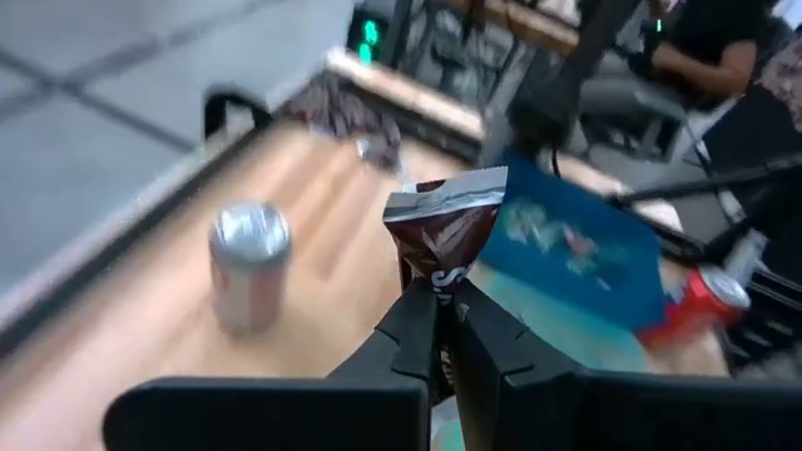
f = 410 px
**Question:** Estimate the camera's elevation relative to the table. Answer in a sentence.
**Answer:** The camera is at 385 mm.

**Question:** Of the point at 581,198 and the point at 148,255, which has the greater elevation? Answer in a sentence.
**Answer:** The point at 581,198 is higher.

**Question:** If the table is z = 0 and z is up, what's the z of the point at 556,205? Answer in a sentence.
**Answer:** It's 28 mm up.

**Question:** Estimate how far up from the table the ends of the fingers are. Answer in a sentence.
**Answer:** I'd estimate 299 mm.

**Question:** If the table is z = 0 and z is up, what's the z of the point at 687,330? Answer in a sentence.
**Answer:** It's 61 mm up.

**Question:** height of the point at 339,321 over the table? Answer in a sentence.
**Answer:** It's 0 mm up.

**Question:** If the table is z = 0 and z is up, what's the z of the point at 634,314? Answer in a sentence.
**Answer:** Its height is 49 mm.

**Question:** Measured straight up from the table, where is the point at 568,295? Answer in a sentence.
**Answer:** Its height is 32 mm.

